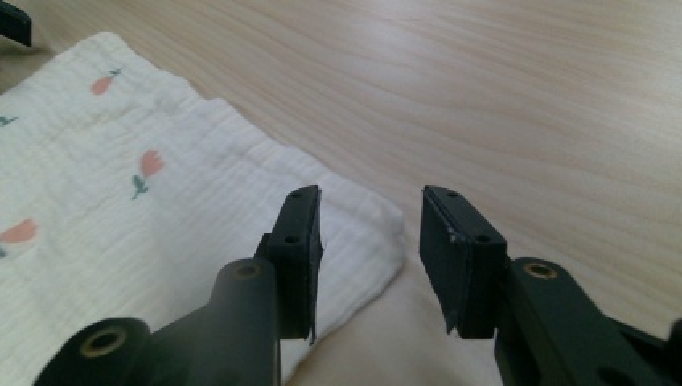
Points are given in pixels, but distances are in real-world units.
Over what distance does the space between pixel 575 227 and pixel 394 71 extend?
117 mm

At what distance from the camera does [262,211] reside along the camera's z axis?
0.159 m

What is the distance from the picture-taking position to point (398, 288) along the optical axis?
0.133m

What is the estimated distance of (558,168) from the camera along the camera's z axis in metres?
0.149

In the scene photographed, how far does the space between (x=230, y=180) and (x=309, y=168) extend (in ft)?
0.129

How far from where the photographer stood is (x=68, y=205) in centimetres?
17.8

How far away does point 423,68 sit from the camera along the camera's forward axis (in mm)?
191

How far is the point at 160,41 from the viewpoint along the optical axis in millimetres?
244

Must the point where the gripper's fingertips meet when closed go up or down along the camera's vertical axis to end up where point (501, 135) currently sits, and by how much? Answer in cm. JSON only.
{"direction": "up", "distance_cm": 3.3}

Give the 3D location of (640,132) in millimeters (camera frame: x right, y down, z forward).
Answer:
(131, -26, 151)

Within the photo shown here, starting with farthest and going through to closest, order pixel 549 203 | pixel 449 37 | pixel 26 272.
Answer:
pixel 449 37 → pixel 26 272 → pixel 549 203

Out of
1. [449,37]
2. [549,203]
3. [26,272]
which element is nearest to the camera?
[549,203]

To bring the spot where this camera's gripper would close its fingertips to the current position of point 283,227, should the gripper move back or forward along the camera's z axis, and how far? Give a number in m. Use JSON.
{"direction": "back", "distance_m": 0.032}

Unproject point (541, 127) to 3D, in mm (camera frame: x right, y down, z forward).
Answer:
(93, -30, 160)

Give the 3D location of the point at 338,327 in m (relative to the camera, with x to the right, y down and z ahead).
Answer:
(-0.001, 0.050, 0.129)

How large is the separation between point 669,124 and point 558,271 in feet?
0.456

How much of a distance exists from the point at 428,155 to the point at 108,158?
0.171m

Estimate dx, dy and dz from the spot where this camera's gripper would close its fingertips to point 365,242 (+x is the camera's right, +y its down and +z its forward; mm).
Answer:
(2, 14, 32)

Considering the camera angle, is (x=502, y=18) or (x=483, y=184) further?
(x=502, y=18)

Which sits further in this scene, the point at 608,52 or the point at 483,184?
the point at 608,52

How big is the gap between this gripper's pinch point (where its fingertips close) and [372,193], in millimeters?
44

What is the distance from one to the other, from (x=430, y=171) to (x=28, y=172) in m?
0.219

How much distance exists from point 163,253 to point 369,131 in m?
0.112

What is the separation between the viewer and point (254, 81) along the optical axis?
0.207m

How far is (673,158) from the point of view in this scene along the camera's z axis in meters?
0.143

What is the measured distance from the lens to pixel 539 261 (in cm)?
7.0
